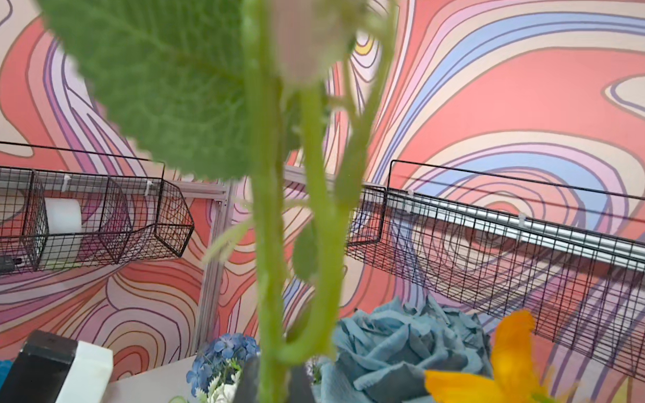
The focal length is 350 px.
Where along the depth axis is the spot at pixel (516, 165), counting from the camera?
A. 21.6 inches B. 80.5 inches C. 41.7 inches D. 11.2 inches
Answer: A.
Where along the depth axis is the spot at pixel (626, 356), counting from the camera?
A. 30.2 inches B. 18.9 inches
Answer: B.
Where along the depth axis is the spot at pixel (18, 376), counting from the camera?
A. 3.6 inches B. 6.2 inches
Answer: B.
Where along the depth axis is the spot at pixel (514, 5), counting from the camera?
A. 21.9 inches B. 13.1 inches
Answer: A.
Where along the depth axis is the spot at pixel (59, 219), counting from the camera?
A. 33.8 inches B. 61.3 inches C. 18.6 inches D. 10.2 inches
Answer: C.
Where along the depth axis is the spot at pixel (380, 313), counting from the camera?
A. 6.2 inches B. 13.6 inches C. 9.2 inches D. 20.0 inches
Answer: C.
